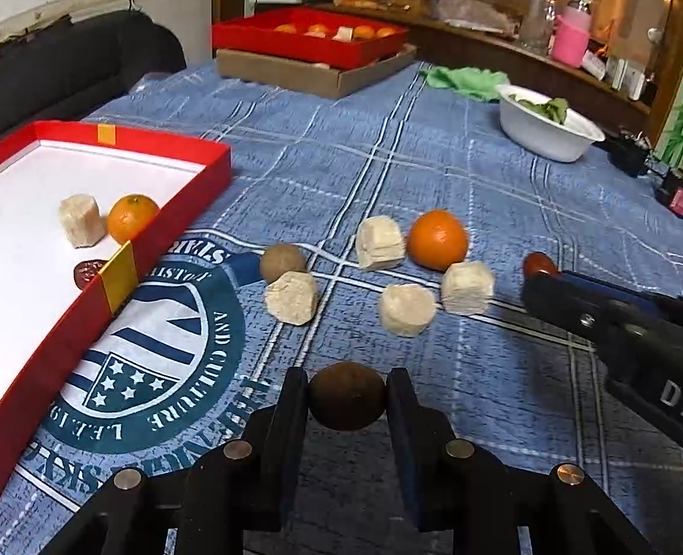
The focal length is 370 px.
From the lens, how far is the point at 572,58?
608mm

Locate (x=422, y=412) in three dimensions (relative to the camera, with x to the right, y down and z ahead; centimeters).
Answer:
(2.2, 3.7, 9.4)

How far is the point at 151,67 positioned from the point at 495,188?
1225 millimetres

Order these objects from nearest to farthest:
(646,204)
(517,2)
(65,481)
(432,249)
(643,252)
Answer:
(65,481) → (432,249) → (643,252) → (646,204) → (517,2)

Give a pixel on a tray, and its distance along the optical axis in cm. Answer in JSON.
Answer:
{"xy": [170, 233], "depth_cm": 19.8}

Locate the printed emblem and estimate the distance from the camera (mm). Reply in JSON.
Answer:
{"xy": [158, 341], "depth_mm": 154}

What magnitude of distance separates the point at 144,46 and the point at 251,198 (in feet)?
3.854

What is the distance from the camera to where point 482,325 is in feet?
0.602

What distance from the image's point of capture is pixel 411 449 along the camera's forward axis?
7.9 cm

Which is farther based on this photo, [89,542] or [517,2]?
[517,2]

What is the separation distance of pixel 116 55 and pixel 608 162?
133.2 cm

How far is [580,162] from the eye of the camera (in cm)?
38.5

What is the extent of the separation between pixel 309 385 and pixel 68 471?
111mm

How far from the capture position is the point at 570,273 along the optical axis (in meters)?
0.145

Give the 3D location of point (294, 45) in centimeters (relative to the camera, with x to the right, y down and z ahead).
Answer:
(-6.1, -30.4, 41.0)

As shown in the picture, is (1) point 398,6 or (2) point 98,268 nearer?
(2) point 98,268

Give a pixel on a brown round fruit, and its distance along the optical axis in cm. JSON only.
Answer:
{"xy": [346, 395], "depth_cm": 10.9}

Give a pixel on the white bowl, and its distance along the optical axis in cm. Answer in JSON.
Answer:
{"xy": [546, 135], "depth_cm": 33.8}

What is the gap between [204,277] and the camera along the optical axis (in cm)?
18.2

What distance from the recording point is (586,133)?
1.191 feet

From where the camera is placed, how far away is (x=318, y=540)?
0.104m
